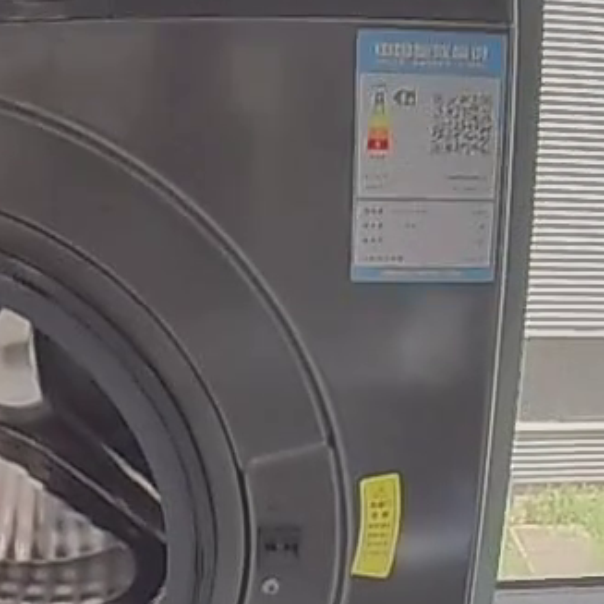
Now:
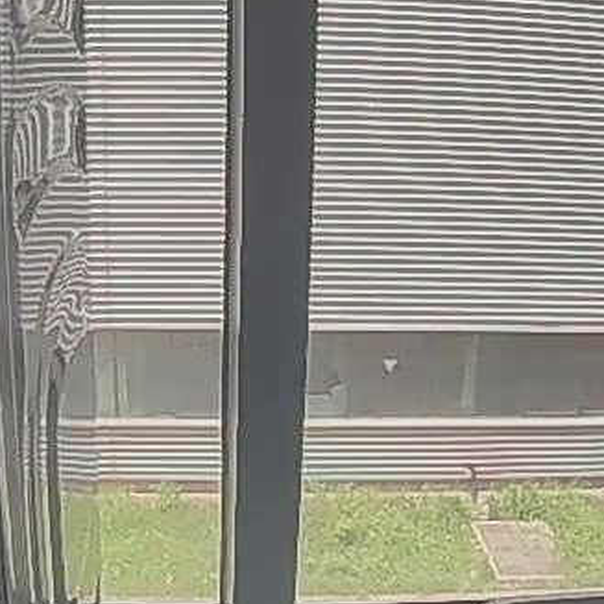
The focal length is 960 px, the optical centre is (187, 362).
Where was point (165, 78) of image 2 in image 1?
hidden
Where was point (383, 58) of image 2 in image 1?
[573, 69]
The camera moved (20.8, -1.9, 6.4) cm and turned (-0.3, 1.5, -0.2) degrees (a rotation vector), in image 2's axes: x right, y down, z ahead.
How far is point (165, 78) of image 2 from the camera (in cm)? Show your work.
Match in image 1: hidden, so can't triangulate
Depth by eye ≈ 94.7 cm
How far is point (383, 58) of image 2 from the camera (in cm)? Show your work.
Match in image 1: (573, 69)
Lens distortion: too large to triangulate
Depth by eye ≈ 96.4 cm
